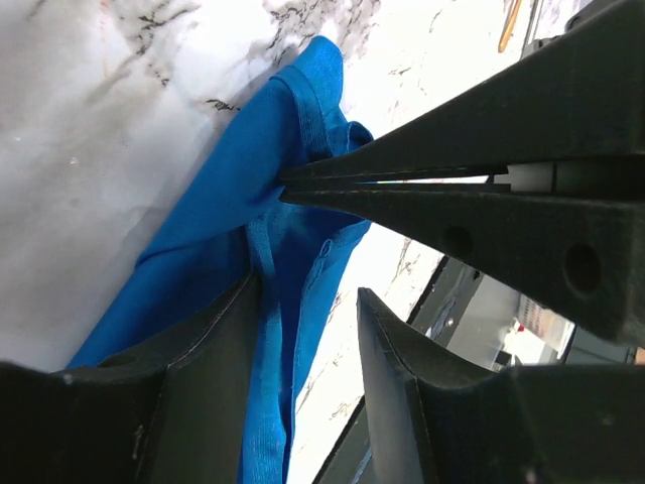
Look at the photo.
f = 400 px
(1) How far does pixel <313, 330> lie from the point of view of this shot? A rough figure will do. Don't use digits.
Solution: nineteen centimetres
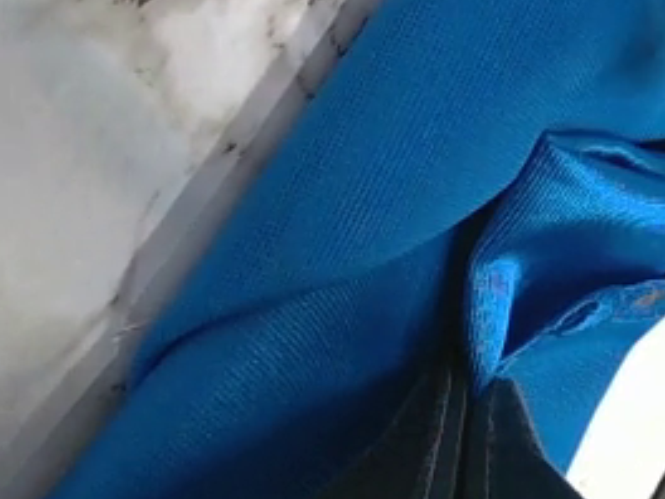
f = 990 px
(2) How far does pixel <248, 66> lie from the point of view of this shot? A rough figure will do. Don't use digits.
Solution: ten centimetres
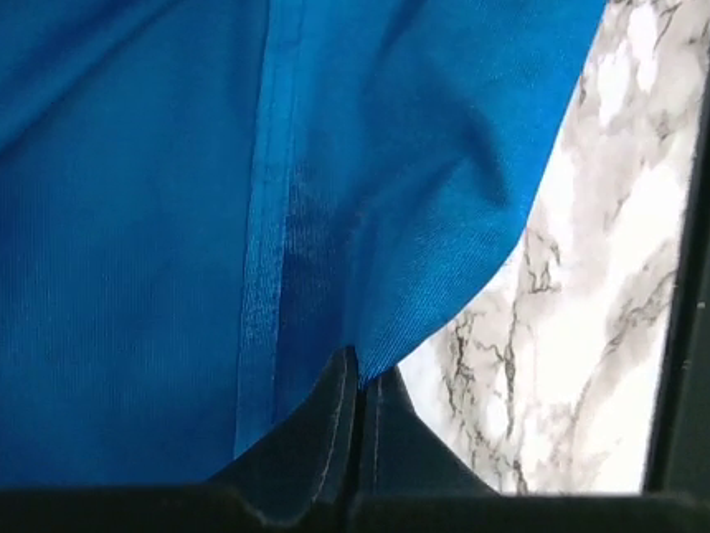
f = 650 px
(3) How far does pixel <367, 419> lie from the point of view of this shot? A rough figure will do. Don't use digits.
Solution: ten centimetres
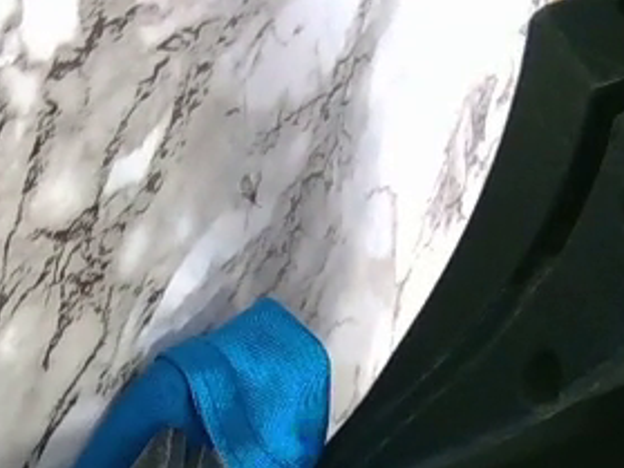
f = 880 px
(4) How far does pixel <213, 368> lie from the point of view of this shot? A rough figure will do. Don't use digits.
Solution: fifteen centimetres
